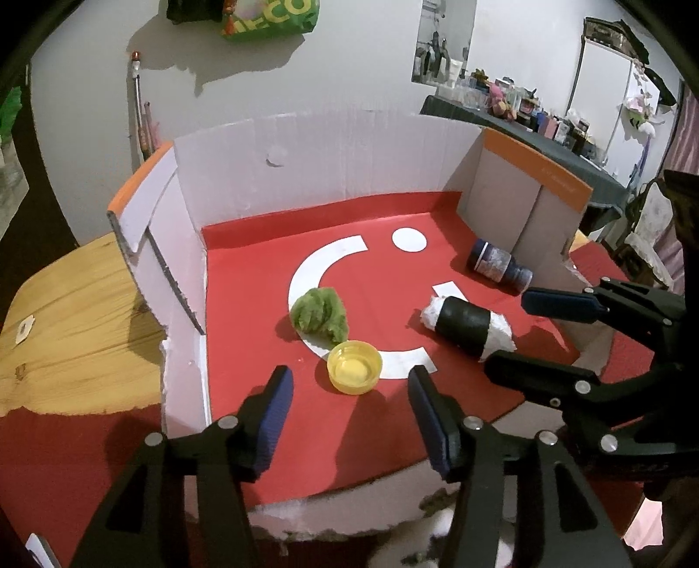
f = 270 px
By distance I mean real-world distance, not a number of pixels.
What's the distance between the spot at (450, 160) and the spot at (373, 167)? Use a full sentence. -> The spot at (450, 160) and the spot at (373, 167) are 8.1 centimeters apart.
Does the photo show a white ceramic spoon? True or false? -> False.
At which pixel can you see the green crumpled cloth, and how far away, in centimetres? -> (321, 313), 15.4 centimeters
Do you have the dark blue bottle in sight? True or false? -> True.
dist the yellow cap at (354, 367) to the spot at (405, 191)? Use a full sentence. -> The yellow cap at (354, 367) and the spot at (405, 191) sit about 17.7 centimeters from each other.
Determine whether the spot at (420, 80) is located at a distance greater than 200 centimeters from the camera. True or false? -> False.
